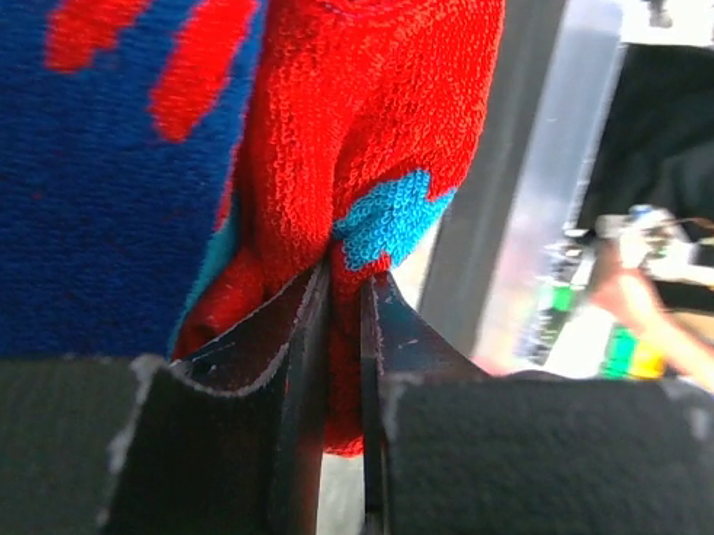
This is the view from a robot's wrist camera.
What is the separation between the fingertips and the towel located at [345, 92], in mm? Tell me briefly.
Straight-line range from the fingertips to the towel located at [345, 92]: 58 mm.
